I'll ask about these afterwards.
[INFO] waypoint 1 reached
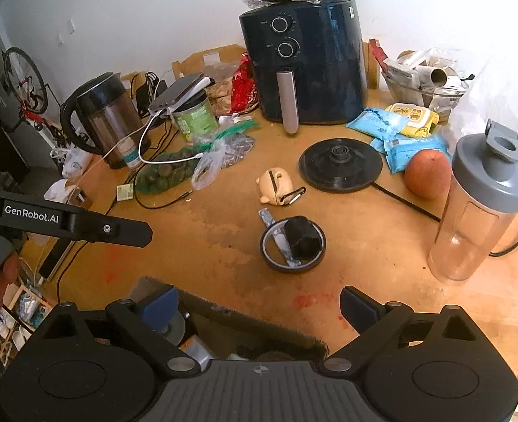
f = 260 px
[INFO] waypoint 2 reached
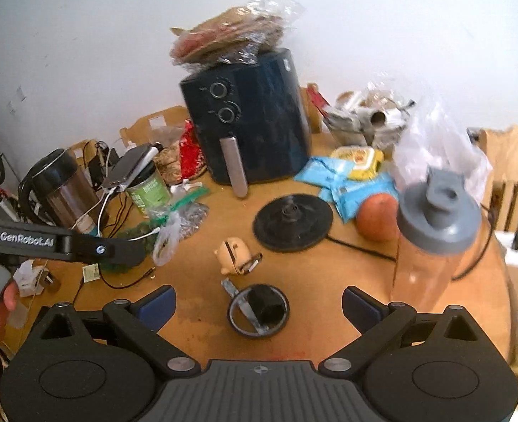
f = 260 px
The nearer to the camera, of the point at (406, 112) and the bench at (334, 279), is the bench at (334, 279).
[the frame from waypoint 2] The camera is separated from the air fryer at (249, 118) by fifty-two centimetres.
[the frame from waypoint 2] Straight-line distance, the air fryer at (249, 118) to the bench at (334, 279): thirty-five centimetres.
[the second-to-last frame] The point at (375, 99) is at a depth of sixty-three centimetres.
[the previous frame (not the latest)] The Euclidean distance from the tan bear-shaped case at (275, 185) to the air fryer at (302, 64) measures twenty-seven centimetres.
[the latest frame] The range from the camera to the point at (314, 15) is sixty-three centimetres.
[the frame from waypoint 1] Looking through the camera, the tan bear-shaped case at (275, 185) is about forty-one centimetres away.
